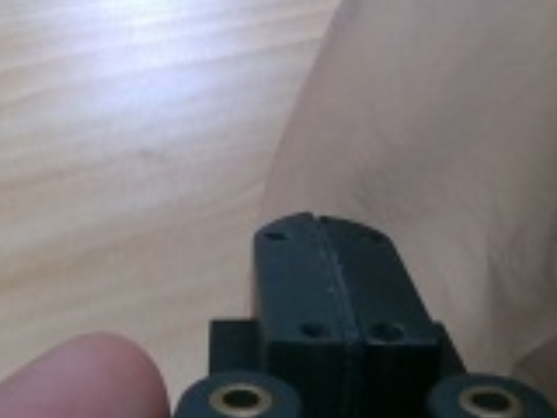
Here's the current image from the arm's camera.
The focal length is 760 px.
Tell me how far into the scene pixel (x=85, y=74) sits, measured from the camera.
Answer: Roughly 25.2 centimetres.
What is the depth value of pixel (x=95, y=186)?
Answer: Roughly 22.1 centimetres.
Estimate the real-world distance between pixel (x=266, y=290) and pixel (x=36, y=214).
Answer: Roughly 13.9 centimetres.
Which has the larger depth value, pixel (x=36, y=214) or pixel (x=266, y=290)?
Answer: Pixel (x=36, y=214).
I'm trying to tell which is farther from the camera, pixel (x=22, y=53) or pixel (x=189, y=364).
Answer: Pixel (x=22, y=53).
